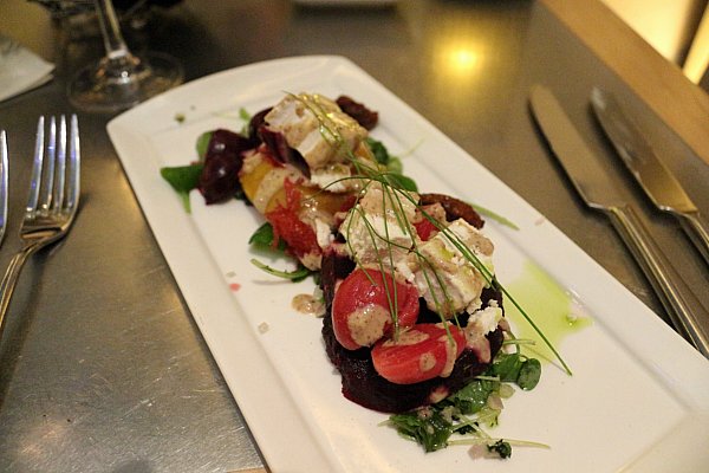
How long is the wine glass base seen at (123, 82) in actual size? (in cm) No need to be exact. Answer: 7 centimeters
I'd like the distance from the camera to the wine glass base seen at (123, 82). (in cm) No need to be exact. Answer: 51 centimeters
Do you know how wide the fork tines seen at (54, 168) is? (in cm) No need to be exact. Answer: 2 centimeters
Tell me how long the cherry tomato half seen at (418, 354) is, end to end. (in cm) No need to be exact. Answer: 3 centimeters
